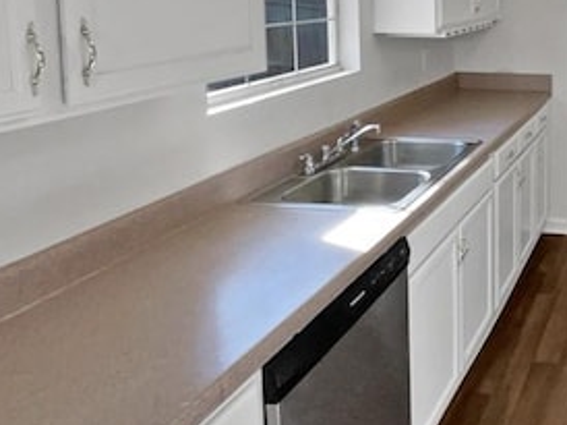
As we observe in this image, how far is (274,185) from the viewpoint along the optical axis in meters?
3.90

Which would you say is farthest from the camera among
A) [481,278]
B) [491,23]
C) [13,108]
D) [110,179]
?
[491,23]

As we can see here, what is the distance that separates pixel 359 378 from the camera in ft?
9.09

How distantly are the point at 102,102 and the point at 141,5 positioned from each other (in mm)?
248

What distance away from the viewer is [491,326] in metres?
4.93

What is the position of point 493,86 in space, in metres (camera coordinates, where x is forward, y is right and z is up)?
(7.04, 1.26, 0.76)

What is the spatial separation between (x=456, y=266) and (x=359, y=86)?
4.07ft

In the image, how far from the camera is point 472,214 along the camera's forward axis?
4346 millimetres

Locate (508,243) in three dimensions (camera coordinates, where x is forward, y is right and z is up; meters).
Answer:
(5.28, 1.01, -0.14)

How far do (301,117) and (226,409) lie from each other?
7.71ft

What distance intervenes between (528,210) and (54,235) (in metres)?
3.84

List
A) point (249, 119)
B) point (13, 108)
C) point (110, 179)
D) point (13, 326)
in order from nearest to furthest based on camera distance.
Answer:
point (13, 108)
point (13, 326)
point (110, 179)
point (249, 119)

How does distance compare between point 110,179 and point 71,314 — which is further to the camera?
point 110,179

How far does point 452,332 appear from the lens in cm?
401

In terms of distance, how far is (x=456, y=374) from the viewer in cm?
413

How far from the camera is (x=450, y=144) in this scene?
187 inches

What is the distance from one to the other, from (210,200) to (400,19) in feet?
6.71

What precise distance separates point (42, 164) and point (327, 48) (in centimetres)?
254

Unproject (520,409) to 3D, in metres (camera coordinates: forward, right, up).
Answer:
(4.28, 0.87, -0.72)

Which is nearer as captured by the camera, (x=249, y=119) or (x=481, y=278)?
(x=249, y=119)

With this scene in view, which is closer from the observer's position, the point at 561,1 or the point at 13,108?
the point at 13,108

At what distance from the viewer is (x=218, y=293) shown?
8.30 feet

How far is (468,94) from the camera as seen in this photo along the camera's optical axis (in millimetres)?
6897
